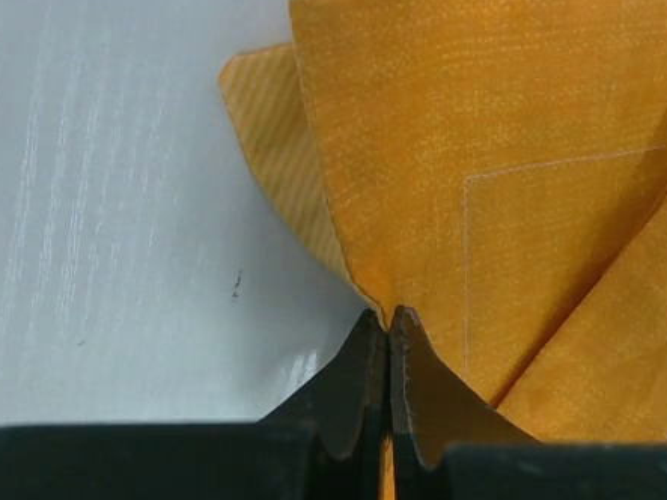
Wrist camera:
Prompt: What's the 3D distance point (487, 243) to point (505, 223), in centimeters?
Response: About 0.7 cm apart.

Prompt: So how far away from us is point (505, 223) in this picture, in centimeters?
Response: The depth is 14.7 cm.

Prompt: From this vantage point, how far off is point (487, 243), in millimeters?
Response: 147 mm.

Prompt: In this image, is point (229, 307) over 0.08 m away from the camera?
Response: Yes.

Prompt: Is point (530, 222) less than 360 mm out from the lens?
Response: Yes.

